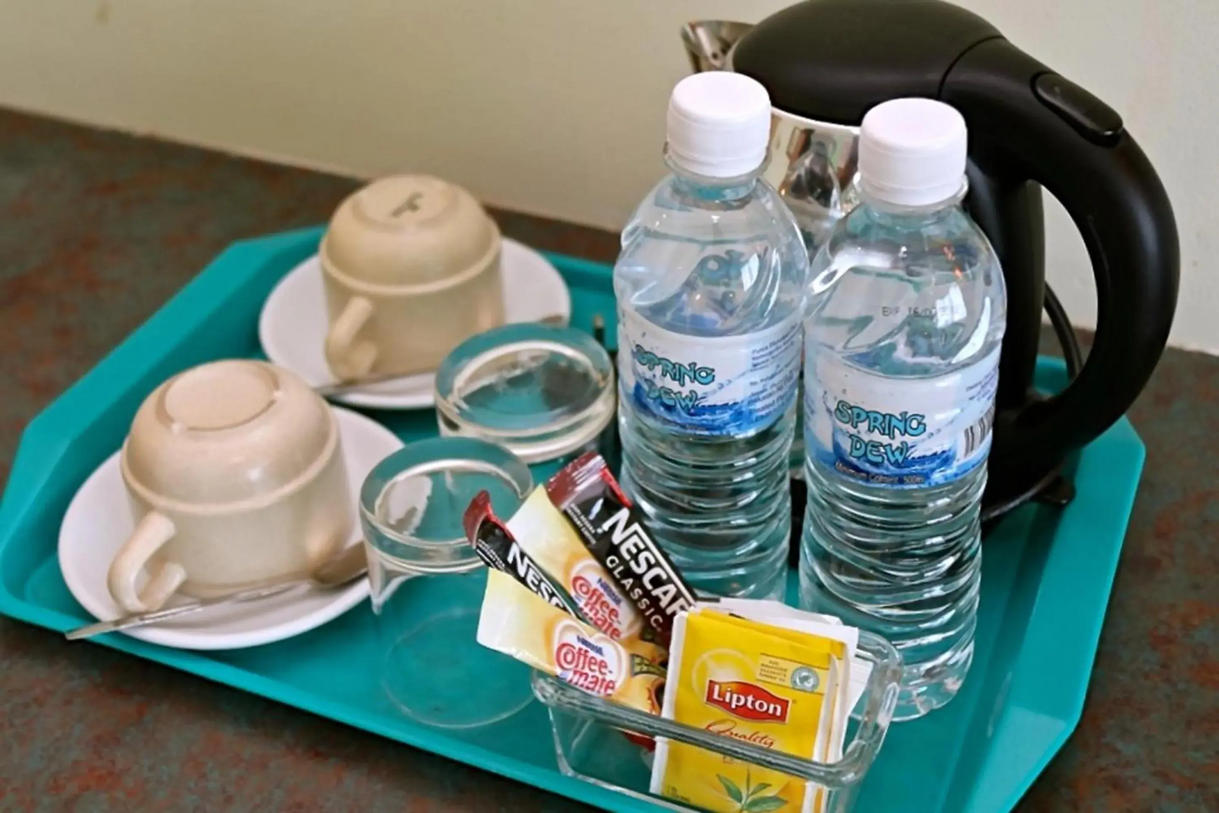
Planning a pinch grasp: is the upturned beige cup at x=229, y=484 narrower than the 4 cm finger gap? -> no
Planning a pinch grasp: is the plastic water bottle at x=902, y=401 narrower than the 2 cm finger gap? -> no
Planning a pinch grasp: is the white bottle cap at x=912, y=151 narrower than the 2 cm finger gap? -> no
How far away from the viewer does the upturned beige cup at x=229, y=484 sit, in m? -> 0.726 m
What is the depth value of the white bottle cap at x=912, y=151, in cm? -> 60.4 cm
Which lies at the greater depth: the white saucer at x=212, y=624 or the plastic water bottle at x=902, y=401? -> the white saucer
